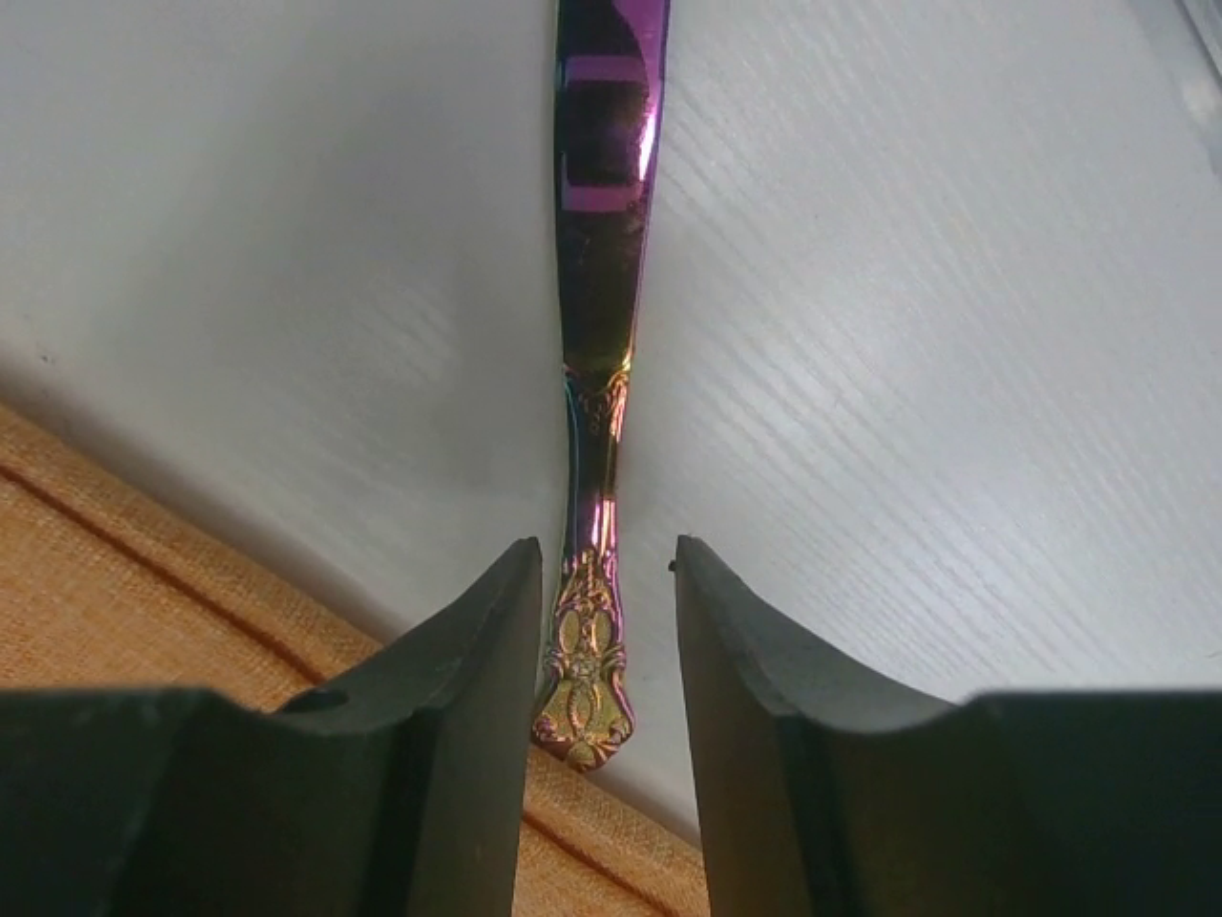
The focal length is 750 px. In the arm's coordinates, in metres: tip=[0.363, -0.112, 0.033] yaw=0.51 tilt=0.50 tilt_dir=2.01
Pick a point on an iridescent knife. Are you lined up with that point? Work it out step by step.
Iridescent knife: at (608, 39)
Spot straight below the gripper: (608, 515)
Offset right in the picture: about 0.001 m
Offset up in the picture: about 0.098 m
Picture right, in the arm's axes = (cos(yaw), sin(yaw)) = (cos(0.51), sin(0.51)) = (0.873, 0.488)
Picture up, in the arm's axes = (-sin(yaw), cos(yaw)) = (-0.488, 0.873)
Move = offset right * picture right + offset up * picture up = 0.001 * (0.873, 0.488) + 0.098 * (-0.488, 0.873) = (-0.047, 0.086) m
New position = tip + move = (0.363, -0.112) + (-0.047, 0.086) = (0.316, -0.026) m
Length of the move = sqrt((-0.047)^2 + 0.086^2) = 0.098 m
Lined up (within 0.02 m)? 0.098 >= 0.02, so no
